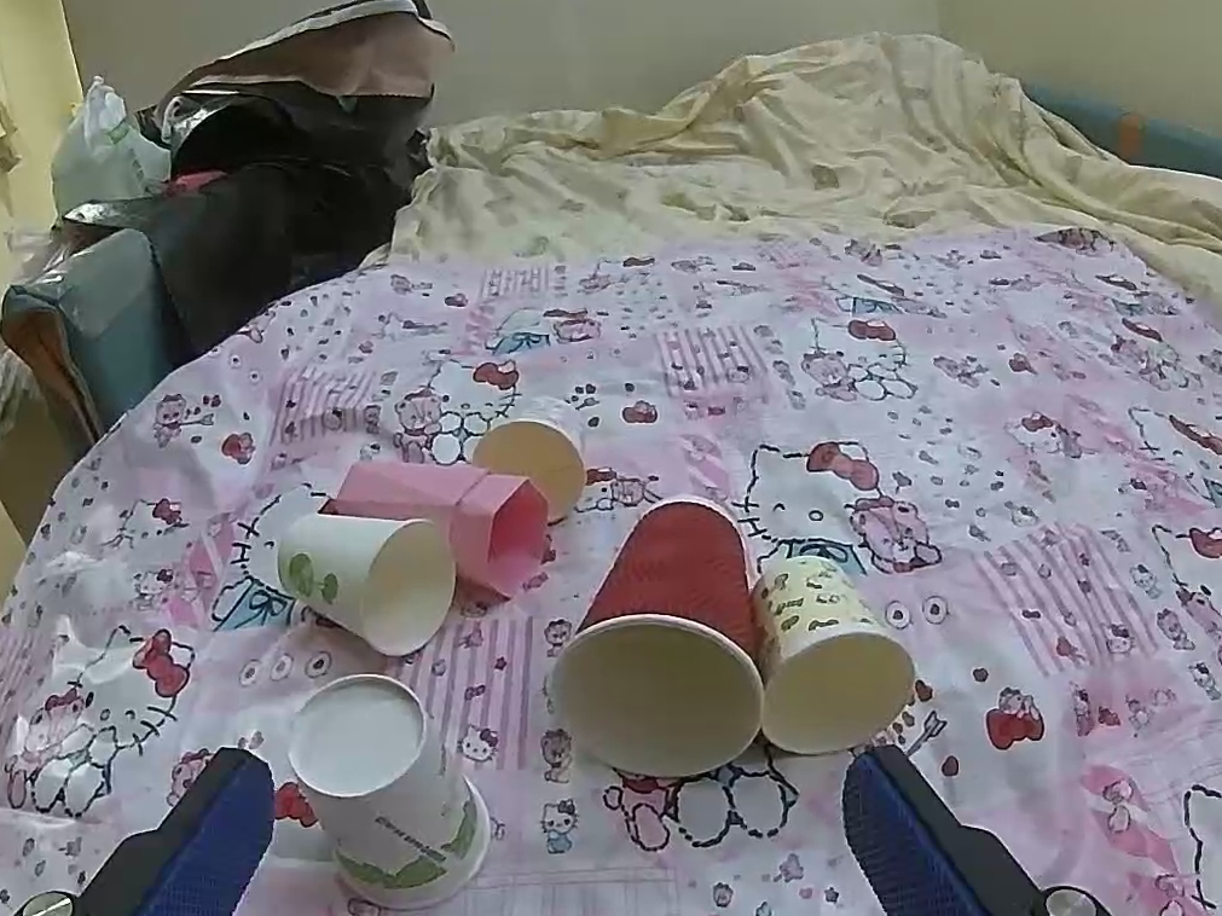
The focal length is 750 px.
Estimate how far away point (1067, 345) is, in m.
0.54
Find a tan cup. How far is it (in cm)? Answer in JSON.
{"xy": [839, 674], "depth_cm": 28.6}
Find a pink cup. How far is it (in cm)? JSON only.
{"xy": [490, 516], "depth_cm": 38.7}
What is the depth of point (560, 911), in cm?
26.5
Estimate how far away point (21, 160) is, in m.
2.23
